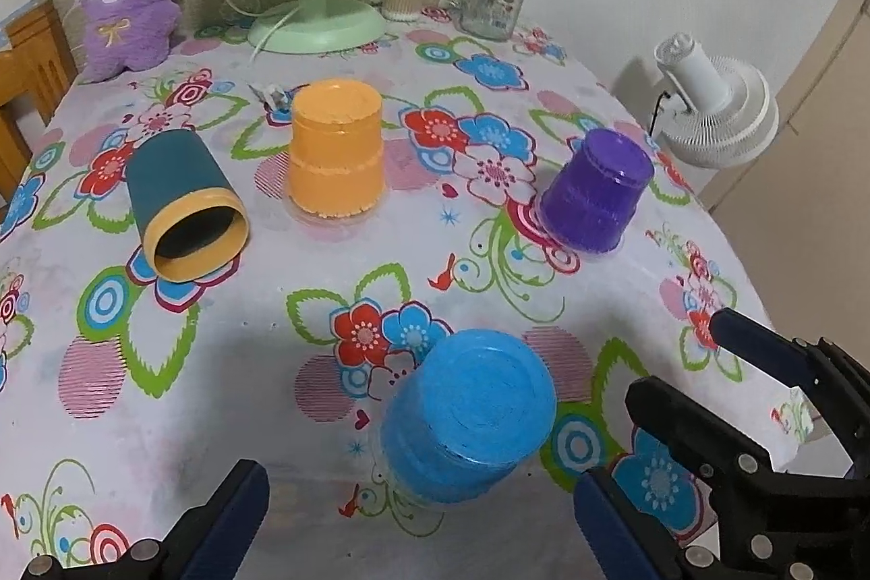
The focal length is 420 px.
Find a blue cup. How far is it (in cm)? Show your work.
Position in the image: (475, 411)
Opposite edges: (420, 366), (511, 471)
Apparent size = √((511 - 420)² + (471 - 366)²) = 139 px
Real size ≈ 4.9 cm
Depth = focal length · real size / apparent size = 420 · 4.9 / 139 = 14.8 cm
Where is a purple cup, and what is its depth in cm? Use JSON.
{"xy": [591, 201], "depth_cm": 24.8}
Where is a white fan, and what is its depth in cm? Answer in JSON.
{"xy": [722, 119], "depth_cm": 53.5}
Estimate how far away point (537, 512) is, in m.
0.209
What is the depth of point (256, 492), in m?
0.104
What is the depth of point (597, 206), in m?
0.248
